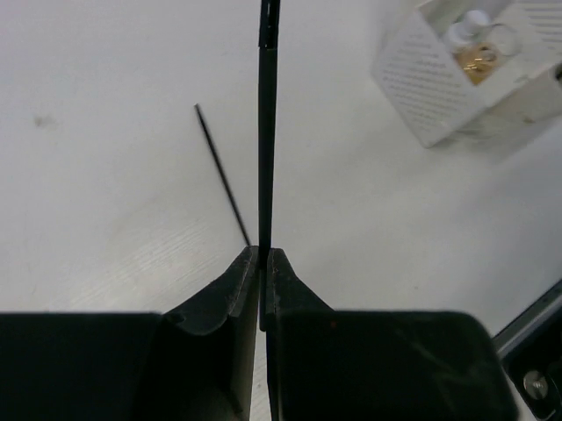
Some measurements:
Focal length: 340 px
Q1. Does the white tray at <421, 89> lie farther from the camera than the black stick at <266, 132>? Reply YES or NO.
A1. YES

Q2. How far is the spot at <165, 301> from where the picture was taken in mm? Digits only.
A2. 321

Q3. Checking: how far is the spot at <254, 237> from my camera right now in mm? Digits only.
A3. 349

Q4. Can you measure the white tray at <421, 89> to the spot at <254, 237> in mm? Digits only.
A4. 237

